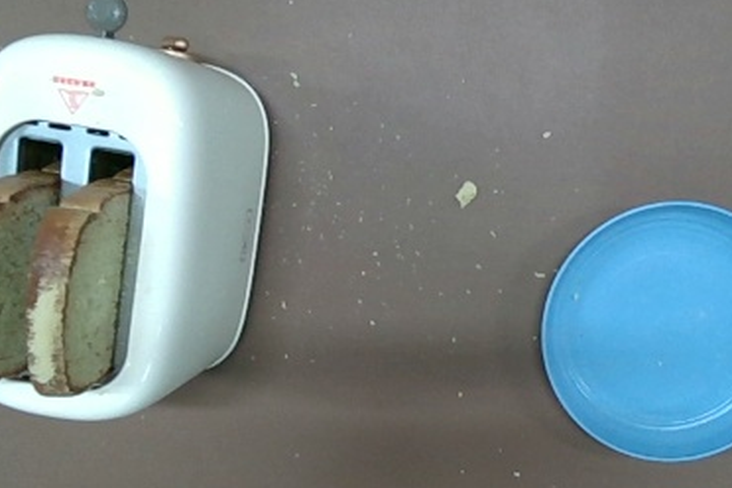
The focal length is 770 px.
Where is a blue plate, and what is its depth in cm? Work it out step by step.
Position in the image: (675, 323)
Opposite edges: (673, 203), (673, 459)
Apparent size = 459 − 203 = 256 px
True size ≈ 19.6 cm
Depth = focal length × true size ÷ apparent size = 770 × 19.6 ÷ 256 = 59.0 cm
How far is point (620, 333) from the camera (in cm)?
58.7
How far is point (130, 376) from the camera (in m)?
0.437
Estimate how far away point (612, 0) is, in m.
0.566
